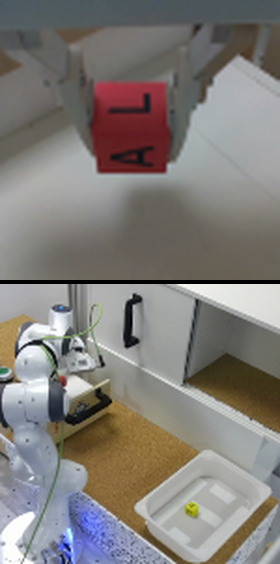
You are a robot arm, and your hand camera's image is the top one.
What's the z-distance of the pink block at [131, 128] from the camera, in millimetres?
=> about 170 millimetres
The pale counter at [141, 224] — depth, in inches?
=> about 8.8 inches
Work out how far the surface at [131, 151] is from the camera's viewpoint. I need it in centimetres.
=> about 18.2 centimetres
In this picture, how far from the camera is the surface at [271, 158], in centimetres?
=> about 24.8 centimetres
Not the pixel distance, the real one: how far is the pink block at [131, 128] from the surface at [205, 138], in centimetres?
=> about 10.8 centimetres
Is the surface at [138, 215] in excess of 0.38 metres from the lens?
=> no
